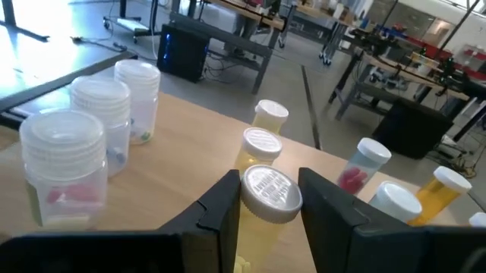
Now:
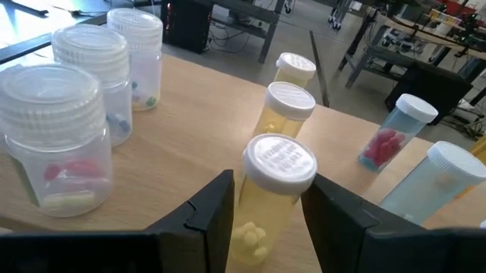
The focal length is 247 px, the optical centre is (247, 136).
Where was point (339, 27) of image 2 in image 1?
[329, 63]
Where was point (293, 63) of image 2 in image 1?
[269, 110]
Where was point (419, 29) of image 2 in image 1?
[402, 69]
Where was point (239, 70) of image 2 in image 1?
[232, 99]
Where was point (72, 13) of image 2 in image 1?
[74, 39]
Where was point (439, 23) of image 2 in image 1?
[420, 64]
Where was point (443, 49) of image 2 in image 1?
[425, 88]
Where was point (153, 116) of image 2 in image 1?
[147, 149]
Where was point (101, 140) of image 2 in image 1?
[100, 171]
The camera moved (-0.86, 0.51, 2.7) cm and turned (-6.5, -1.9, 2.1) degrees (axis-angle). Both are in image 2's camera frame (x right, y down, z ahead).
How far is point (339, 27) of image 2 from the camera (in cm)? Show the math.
In image 1: (329, 63)
Lens distortion: small
Corrected for the turn = (329, 63) rotated by (6.5, 1.9, -2.1) degrees = (339, 27)
Shift in x = 339 − 339 = 0 px, too small to triangulate
Estimated depth ≈ 400.0 cm
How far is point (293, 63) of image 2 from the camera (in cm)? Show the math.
In image 1: (269, 110)
Lens distortion: small
Corrected for the turn = (269, 110) rotated by (6.5, 1.9, -2.1) degrees = (276, 80)
Shift in x = 276 − 293 = -17 px
Pixels from centre = 276 − 247 = 29 px
Depth = (focal length × move right − pixels from centre × move ahead) / shift = (247 × (-0.86) − 29 × 2.7) / (-17) = (-212.42 − 78.3) / (-17) = -290.72 / (-17) = 17.1 cm
